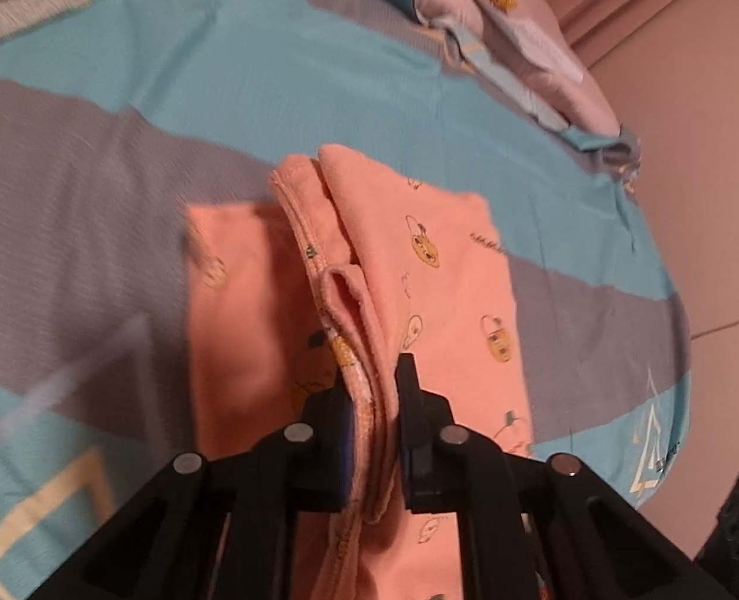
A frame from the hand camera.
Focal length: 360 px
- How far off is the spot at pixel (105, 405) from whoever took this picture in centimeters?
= 11.5
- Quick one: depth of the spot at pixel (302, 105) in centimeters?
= 22.6
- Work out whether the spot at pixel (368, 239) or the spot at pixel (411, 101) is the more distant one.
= spot at pixel (411, 101)
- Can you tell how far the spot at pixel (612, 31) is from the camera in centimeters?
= 91.9
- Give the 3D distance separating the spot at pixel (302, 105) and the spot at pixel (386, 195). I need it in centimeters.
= 13.4
